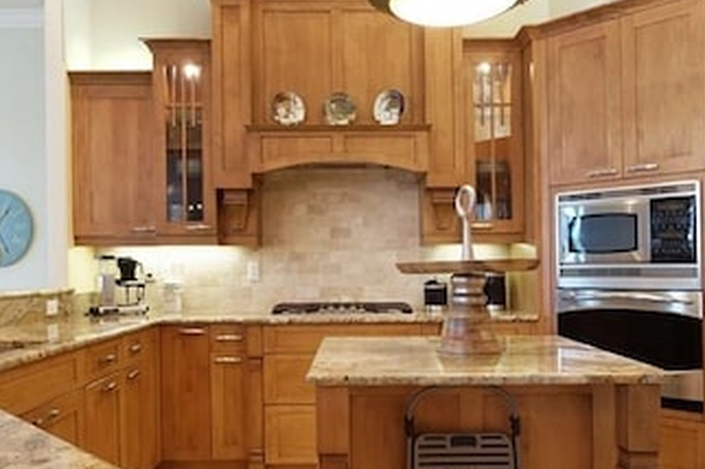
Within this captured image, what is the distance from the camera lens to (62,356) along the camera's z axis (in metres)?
2.29

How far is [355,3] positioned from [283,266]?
1732mm

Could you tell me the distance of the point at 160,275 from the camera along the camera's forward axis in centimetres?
404

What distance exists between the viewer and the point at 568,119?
3583mm

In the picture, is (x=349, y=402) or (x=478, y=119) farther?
(x=478, y=119)

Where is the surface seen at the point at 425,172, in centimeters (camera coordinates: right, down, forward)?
(43, -36, 381)

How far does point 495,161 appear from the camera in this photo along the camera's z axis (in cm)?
396

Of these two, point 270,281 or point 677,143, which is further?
point 270,281

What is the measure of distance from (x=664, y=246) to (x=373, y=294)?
5.71 ft

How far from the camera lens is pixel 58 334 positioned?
2.56 metres

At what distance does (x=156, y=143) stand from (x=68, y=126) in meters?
0.56

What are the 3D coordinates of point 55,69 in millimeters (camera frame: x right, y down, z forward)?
(-1869, -1021, 3694)

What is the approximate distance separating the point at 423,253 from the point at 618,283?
1.26 m

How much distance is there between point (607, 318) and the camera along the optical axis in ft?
10.9

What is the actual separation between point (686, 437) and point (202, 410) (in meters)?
2.59

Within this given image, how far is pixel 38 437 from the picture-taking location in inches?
32.9

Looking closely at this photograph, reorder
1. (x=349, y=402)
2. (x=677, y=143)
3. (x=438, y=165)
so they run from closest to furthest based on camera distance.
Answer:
(x=349, y=402) < (x=677, y=143) < (x=438, y=165)

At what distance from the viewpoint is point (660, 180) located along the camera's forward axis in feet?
10.7

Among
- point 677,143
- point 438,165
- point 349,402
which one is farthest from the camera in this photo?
point 438,165

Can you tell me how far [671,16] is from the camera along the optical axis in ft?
10.9

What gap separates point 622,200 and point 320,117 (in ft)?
5.94

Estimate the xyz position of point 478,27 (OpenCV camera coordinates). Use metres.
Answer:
(0.80, -1.34, 4.21)
